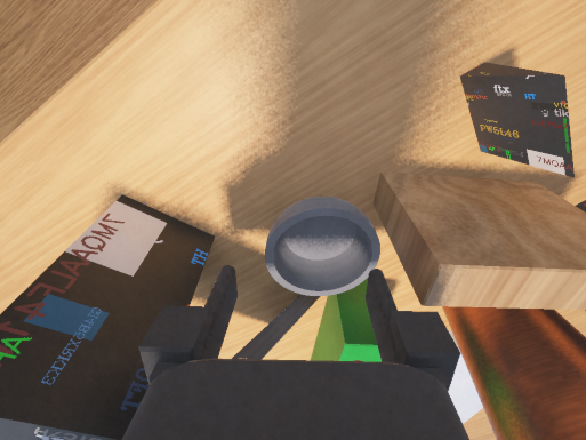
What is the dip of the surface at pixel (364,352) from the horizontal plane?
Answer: 1°.
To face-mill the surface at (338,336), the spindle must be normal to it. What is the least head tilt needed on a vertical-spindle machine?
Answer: 89°.
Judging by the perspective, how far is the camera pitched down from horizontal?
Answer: 55°.
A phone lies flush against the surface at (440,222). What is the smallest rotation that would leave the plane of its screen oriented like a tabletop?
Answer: 90°.
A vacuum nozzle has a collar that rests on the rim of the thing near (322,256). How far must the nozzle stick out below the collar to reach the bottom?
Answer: 0.9 in.
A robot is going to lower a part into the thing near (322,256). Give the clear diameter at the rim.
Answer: 2.3 in.
